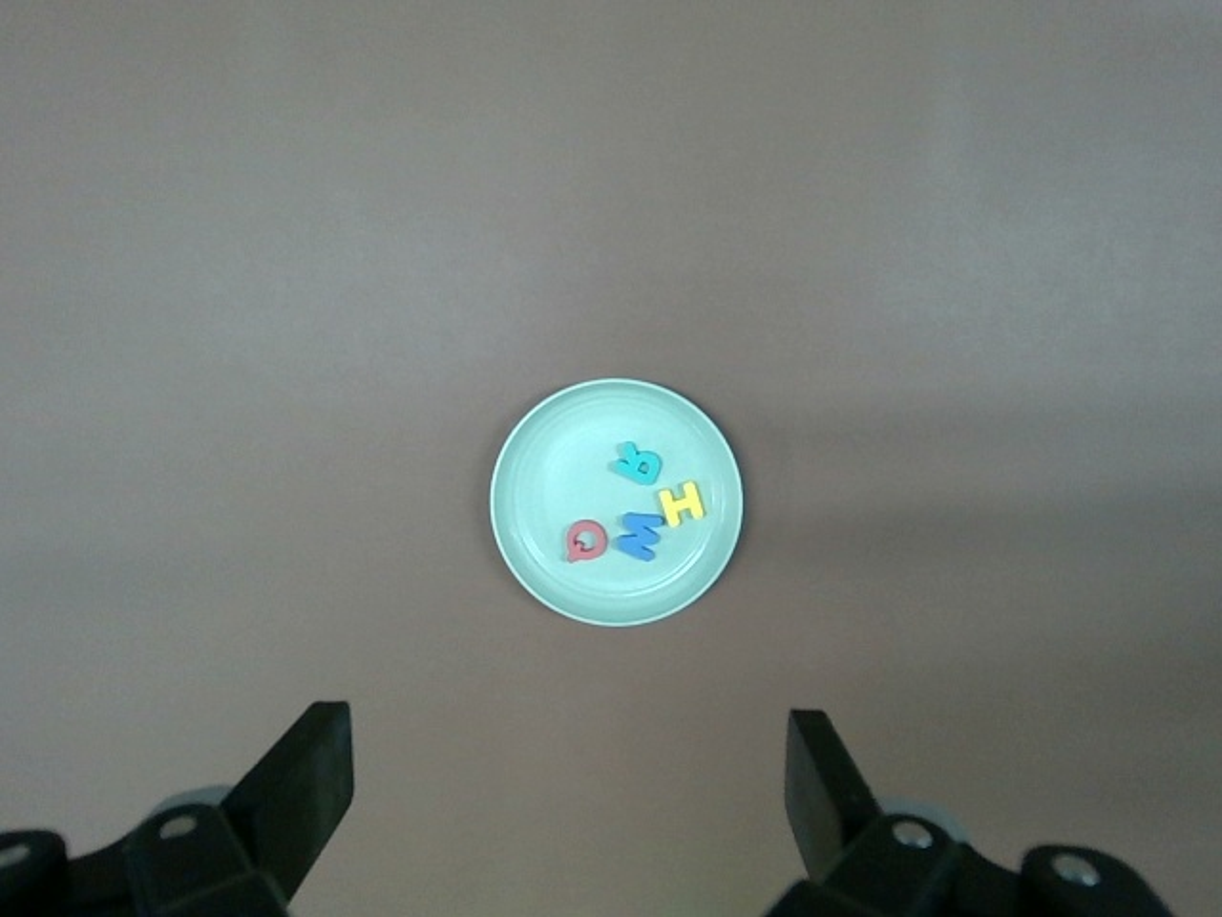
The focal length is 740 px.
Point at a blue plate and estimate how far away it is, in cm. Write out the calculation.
Location: (592, 467)
Endpoints: (491, 502), (741, 502)
Apparent span = 741 − 491 = 250 px
True span ≈ 19.8 cm
Distance from the camera = focal length × true span / apparent span = 740 × 19.8 / 250 = 58.6 cm
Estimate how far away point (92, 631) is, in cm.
63.1
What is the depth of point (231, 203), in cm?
57.6
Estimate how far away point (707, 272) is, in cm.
58.2
